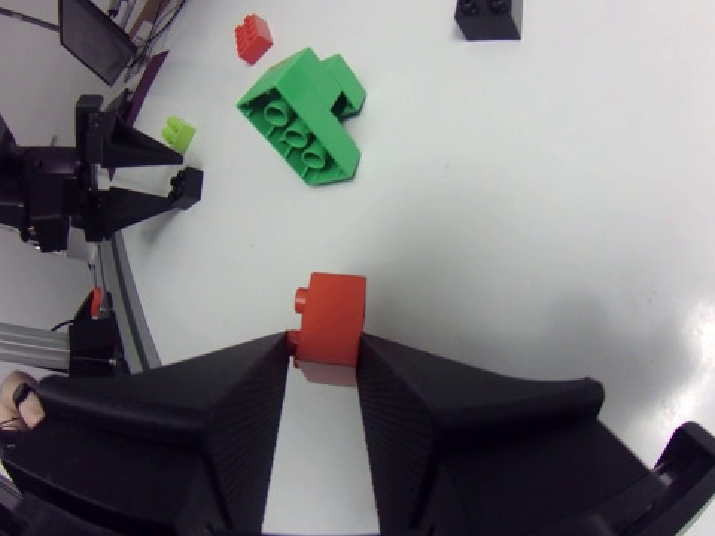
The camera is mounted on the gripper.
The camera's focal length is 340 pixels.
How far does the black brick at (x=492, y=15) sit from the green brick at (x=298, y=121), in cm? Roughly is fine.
~11 centimetres
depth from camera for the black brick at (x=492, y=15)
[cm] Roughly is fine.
~12 centimetres
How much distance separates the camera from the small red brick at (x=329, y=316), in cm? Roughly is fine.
~11 centimetres
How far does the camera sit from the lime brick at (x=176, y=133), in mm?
~323 millimetres
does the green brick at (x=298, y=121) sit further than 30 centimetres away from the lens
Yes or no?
no
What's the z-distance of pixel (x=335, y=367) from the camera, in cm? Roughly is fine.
~10 centimetres
